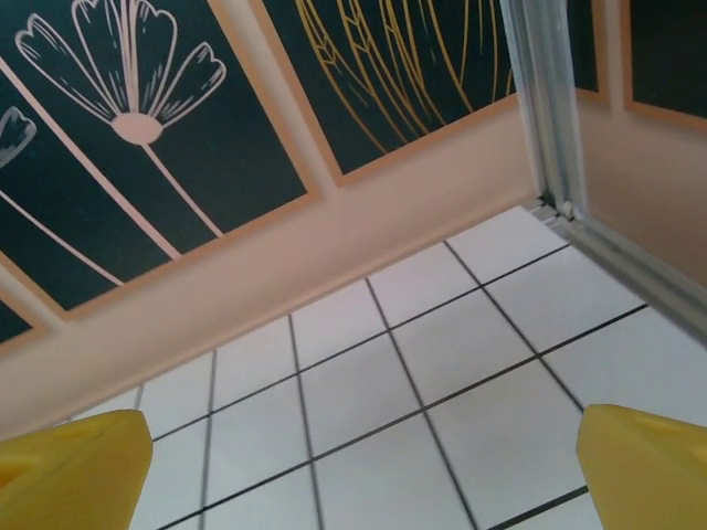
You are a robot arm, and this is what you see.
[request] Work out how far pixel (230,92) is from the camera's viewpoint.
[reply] 413mm.
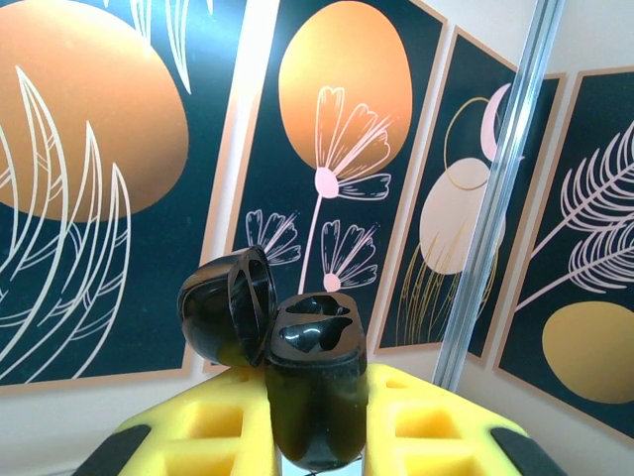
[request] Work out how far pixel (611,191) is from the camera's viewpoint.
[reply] 697mm.
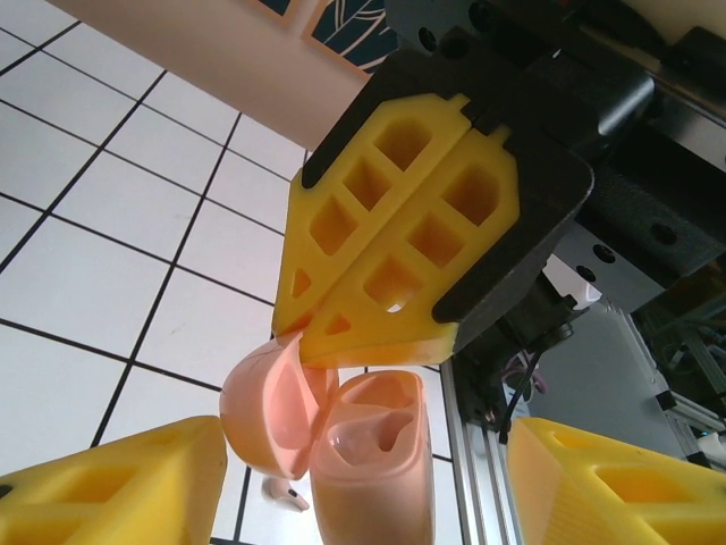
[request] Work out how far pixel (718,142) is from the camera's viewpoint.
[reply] 87mm.
